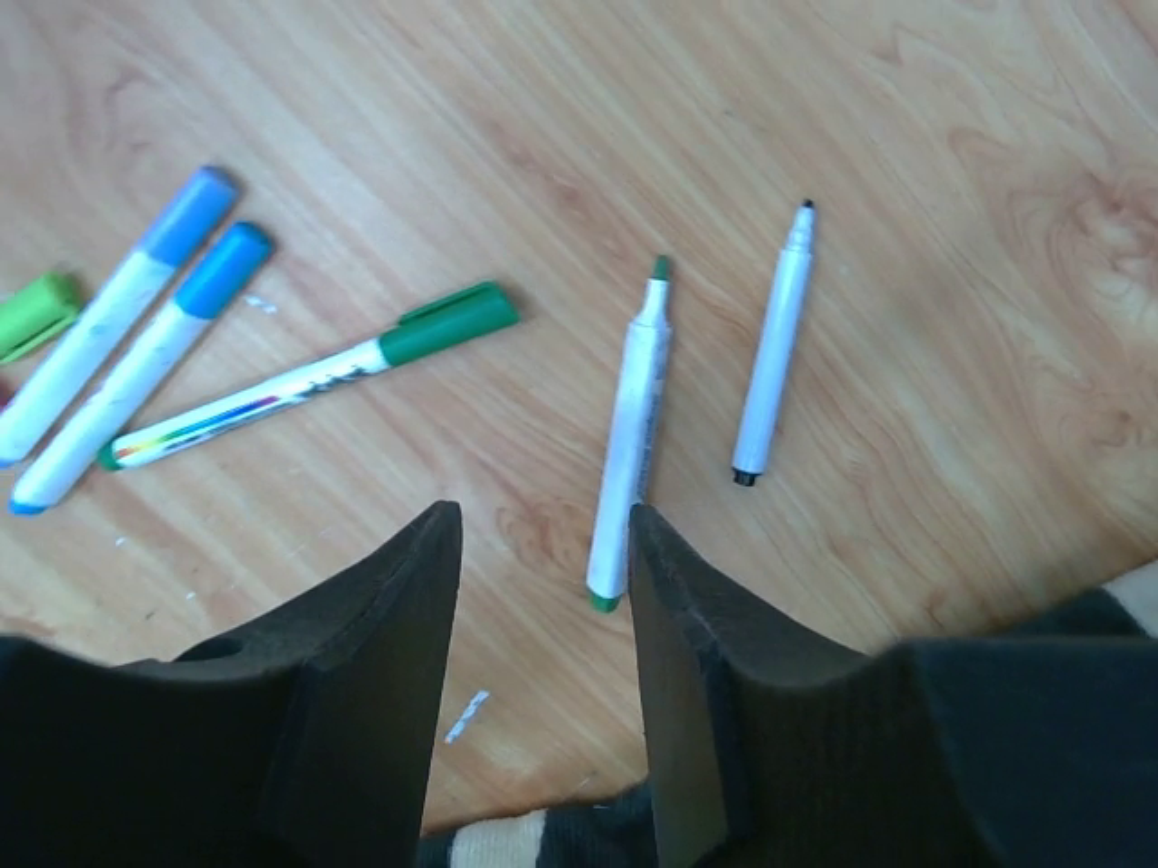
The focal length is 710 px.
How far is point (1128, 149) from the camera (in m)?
0.196
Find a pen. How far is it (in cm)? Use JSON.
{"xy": [769, 369], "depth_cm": 20.8}
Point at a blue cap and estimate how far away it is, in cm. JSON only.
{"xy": [207, 198], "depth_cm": 20.0}
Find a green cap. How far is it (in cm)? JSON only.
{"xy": [476, 311], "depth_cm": 20.3}
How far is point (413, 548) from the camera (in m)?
0.114
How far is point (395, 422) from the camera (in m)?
0.223
